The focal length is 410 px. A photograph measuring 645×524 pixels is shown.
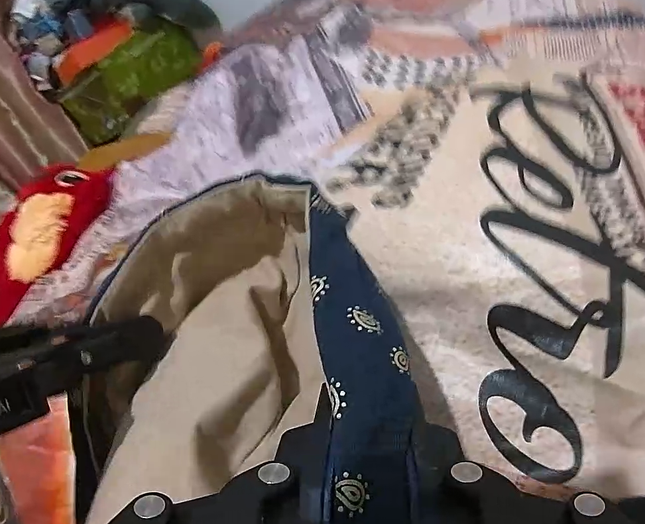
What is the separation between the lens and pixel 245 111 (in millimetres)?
444

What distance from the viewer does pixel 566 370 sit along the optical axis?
15.5 centimetres

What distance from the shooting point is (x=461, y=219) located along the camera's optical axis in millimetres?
196

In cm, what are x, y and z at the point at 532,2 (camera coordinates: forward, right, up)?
(35.7, 23.2, 30.9)

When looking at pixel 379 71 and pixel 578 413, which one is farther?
pixel 379 71

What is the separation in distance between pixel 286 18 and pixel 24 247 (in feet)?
1.63

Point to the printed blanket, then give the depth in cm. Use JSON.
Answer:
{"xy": [592, 212], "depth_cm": 18.0}

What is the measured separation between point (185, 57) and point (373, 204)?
155.3 cm

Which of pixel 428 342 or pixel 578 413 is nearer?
pixel 578 413

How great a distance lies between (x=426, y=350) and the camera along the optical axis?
7.66 inches

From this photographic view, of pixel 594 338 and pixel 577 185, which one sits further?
pixel 577 185

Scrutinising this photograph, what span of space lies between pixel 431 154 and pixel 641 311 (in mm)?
152

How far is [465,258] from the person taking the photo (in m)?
0.19

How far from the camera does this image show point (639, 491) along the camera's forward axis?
4.52 inches

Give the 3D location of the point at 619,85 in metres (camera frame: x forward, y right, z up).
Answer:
(0.227, 0.219, 0.140)

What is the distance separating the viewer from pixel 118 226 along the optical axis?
16.63 inches

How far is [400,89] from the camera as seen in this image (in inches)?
15.14

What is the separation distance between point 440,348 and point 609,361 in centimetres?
8.3
